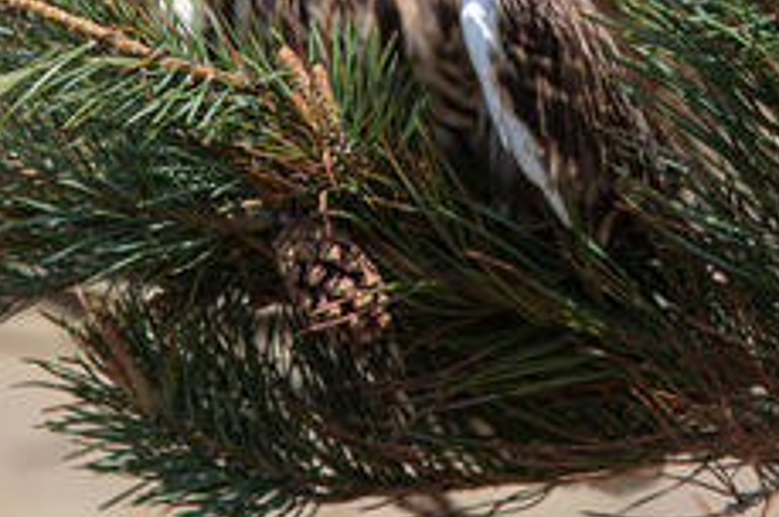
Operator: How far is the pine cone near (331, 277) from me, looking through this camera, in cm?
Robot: 74.1 centimeters.
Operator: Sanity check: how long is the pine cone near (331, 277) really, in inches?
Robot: 1.8 inches.
